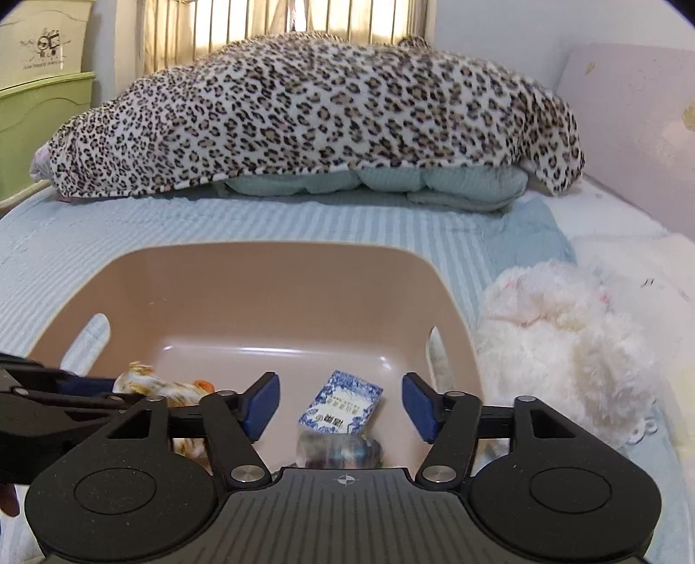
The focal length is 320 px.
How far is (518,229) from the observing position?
561 mm

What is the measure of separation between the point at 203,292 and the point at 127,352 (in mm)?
103

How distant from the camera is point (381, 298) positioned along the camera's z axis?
284 millimetres

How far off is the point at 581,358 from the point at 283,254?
250mm

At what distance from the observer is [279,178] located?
637 millimetres

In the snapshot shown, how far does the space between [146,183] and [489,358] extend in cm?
78.8

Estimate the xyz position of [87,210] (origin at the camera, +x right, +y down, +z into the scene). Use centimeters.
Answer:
(-67.5, -24.7, 62.5)

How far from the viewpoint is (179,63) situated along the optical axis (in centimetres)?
137.6

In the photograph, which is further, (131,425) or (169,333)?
(169,333)

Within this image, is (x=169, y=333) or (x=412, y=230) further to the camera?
(x=412, y=230)

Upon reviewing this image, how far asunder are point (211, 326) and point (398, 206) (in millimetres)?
493

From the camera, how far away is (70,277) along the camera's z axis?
39.1 centimetres

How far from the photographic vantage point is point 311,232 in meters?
0.546

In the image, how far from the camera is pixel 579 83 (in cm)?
74.7

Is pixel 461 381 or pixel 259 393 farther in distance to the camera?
pixel 461 381

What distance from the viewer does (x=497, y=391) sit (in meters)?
0.202

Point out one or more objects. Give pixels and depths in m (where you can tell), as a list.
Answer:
- beige basin (260,277): 0.280 m
- blue-and-white patterned box (341,405): 0.248 m
- cream cabinet (44,39)

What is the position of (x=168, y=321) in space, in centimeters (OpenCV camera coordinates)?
(-18.6, 1.8, 30.5)
